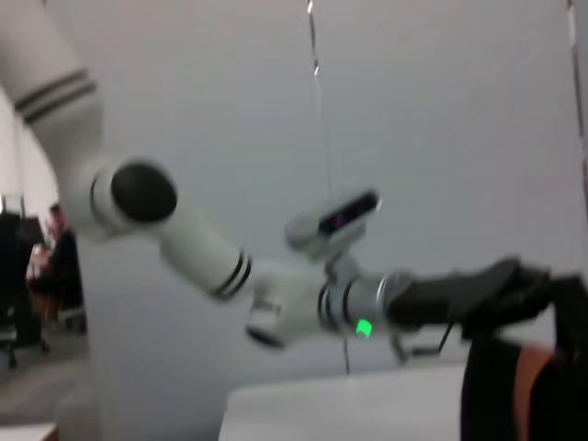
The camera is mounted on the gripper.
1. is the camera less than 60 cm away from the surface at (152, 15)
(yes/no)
no
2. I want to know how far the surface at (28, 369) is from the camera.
about 342.2 cm
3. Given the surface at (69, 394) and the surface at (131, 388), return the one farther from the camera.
the surface at (69, 394)
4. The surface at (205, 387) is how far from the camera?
about 87.3 cm
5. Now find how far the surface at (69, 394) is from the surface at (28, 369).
about 71.8 cm
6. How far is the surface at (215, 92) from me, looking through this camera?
about 83.6 cm
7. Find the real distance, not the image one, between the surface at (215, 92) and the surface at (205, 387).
about 45.5 cm
